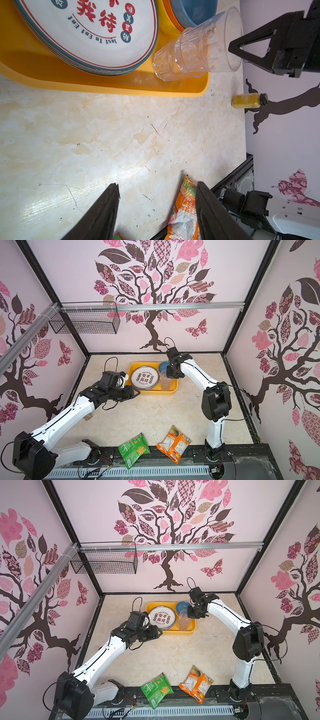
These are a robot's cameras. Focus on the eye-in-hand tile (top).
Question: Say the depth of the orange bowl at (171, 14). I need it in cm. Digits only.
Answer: 23.5

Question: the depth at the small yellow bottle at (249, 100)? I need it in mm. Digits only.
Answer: 499

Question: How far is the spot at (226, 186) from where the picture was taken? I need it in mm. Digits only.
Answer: 497

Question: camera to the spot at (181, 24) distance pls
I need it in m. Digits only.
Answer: 0.241

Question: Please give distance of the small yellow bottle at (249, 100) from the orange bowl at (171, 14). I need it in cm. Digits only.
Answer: 41.9

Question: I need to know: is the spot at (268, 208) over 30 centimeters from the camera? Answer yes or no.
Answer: yes

